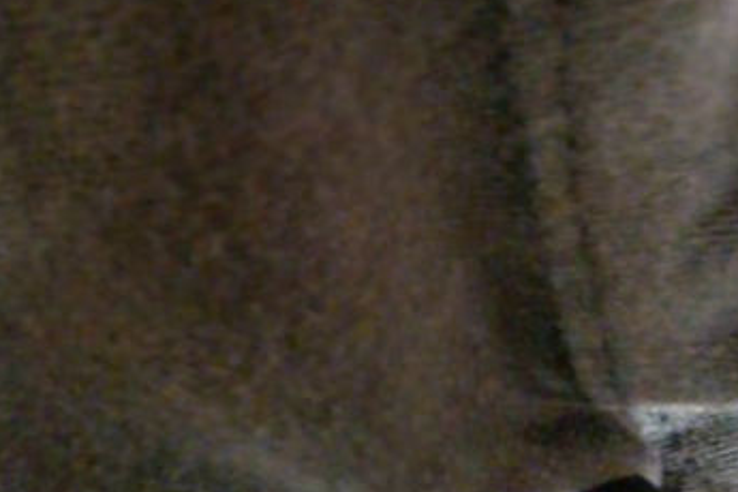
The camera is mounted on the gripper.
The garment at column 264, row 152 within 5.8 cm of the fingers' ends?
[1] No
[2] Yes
2

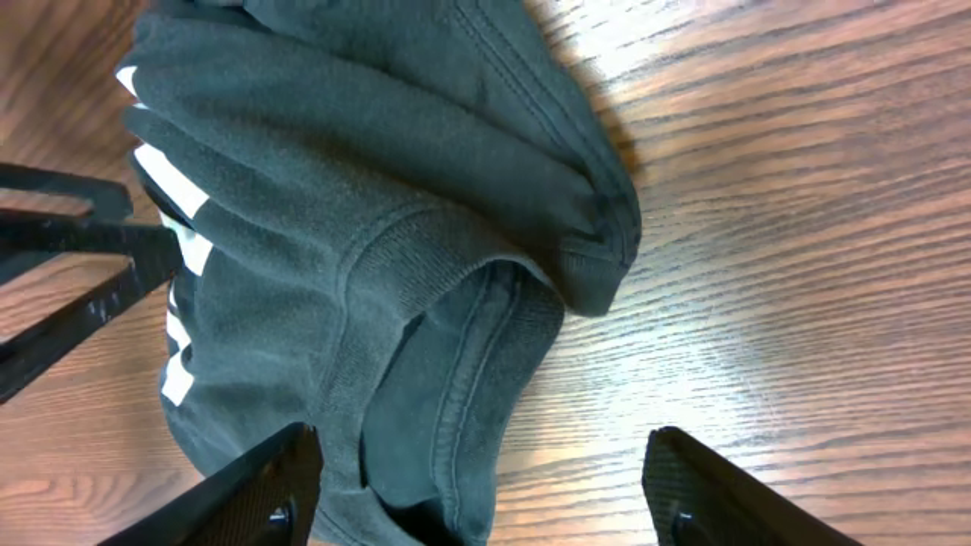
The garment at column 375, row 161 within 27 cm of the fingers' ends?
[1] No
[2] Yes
2

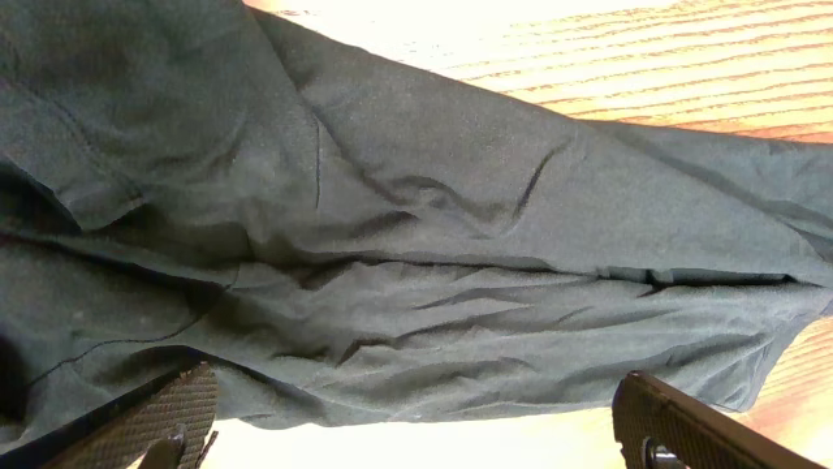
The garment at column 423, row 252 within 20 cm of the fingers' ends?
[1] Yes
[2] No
1

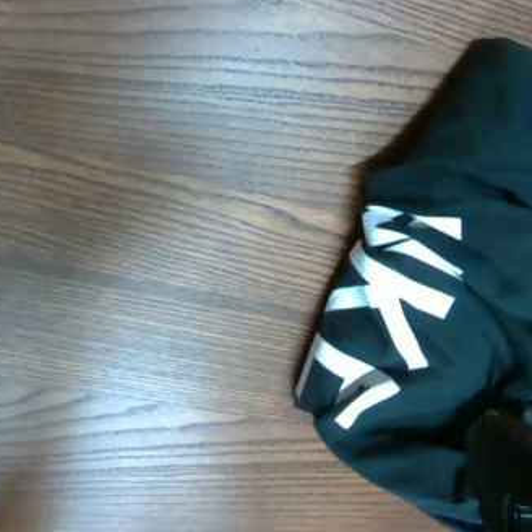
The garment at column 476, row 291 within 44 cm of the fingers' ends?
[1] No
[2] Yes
2

